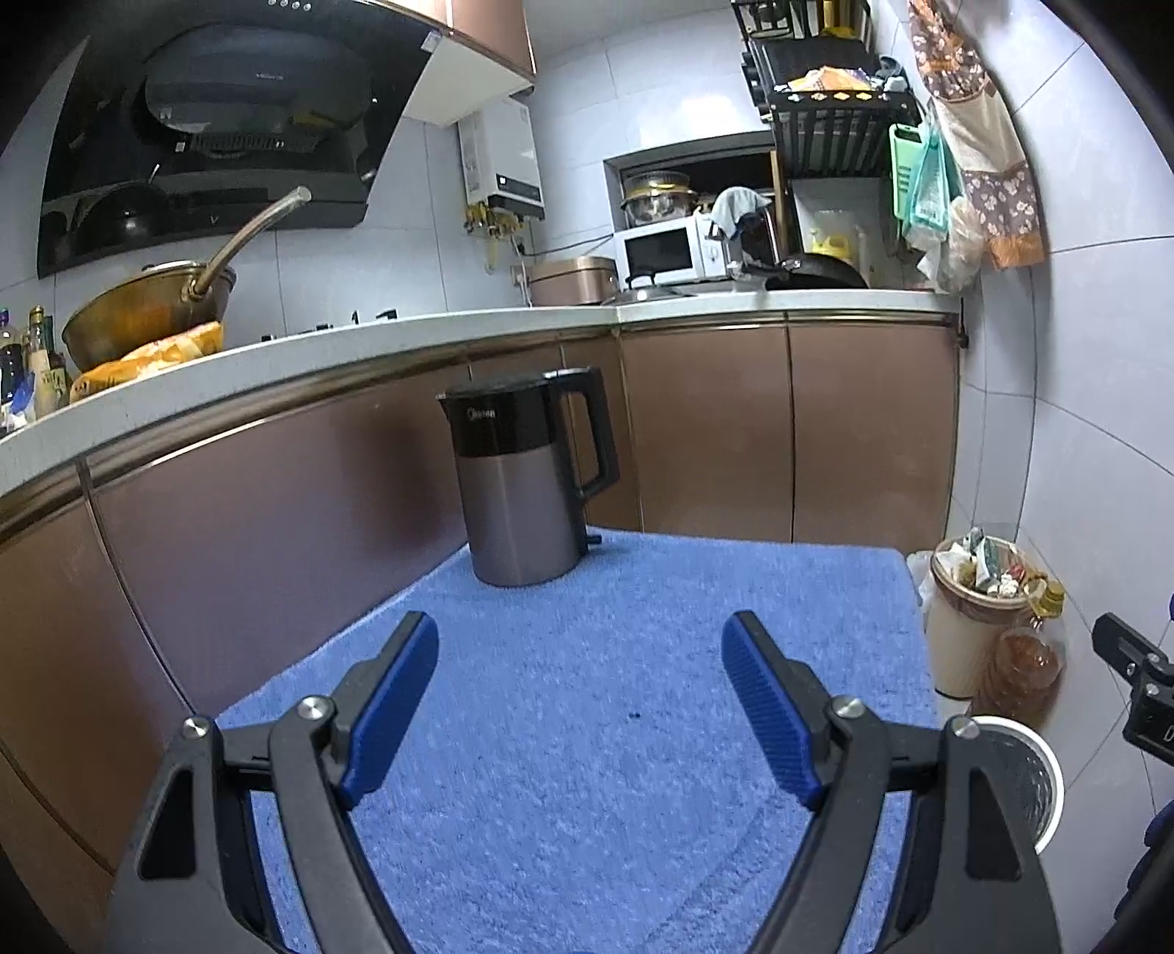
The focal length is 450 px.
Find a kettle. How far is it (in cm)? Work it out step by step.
Pixel: (523, 501)
Endpoints: (518, 376), (556, 577)
Apparent size = √((556 − 518)² + (577 − 376)²) = 205 px
Actual size ≈ 24.3 cm
Distance from the camera = focal length × actual size ÷ apparent size = 450 × 24.3 ÷ 205 = 53.3 cm
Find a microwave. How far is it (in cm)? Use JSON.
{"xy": [687, 249], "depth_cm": 143.3}
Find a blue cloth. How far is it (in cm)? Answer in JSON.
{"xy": [580, 789], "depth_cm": 25.7}
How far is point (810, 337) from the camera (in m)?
0.94
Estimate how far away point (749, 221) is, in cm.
115.7
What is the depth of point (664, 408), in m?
1.18
